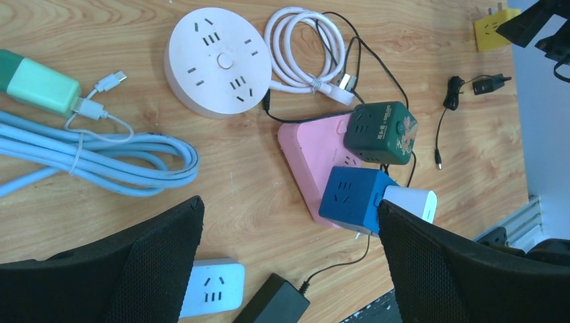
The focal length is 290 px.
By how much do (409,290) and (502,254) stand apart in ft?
0.124

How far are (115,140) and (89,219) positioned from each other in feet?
0.235

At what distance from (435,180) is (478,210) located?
0.520 ft

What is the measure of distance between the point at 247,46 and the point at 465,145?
0.463 metres

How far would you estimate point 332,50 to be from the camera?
0.369 meters

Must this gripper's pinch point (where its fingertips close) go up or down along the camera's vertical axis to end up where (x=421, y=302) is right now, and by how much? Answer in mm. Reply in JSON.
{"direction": "down", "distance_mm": 27}

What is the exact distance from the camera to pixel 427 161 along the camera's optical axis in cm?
48.2

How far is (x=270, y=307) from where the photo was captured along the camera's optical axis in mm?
293

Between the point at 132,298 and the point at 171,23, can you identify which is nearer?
the point at 132,298

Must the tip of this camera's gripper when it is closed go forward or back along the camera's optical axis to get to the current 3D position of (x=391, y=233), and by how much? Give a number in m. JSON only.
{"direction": "back", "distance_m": 0.026}

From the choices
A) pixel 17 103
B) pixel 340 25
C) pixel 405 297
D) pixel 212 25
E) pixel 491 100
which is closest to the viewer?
pixel 405 297

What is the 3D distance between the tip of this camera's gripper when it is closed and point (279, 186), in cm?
18.6

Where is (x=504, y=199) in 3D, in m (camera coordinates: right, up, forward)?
(0.467, -0.076, 0.626)

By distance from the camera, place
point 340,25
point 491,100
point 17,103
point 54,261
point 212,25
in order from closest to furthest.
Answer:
point 54,261, point 17,103, point 212,25, point 340,25, point 491,100

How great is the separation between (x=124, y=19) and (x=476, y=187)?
0.624 m

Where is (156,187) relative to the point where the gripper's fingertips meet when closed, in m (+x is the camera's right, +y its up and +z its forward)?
(-0.112, -0.001, 0.093)

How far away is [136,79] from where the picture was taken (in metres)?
0.259

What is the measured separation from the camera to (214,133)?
0.296 meters

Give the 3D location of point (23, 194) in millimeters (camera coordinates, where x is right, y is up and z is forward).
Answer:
(-203, -23, 217)

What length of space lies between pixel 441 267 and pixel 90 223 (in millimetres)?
262

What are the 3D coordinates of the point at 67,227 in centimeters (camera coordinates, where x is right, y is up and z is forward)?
(-18.0, -5.1, 23.1)

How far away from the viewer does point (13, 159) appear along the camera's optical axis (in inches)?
8.46

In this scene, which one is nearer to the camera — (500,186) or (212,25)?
(212,25)

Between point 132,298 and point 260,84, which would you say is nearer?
point 132,298

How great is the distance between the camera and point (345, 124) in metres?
0.336

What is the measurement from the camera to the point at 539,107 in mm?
670

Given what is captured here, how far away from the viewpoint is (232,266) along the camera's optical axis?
27.6 centimetres
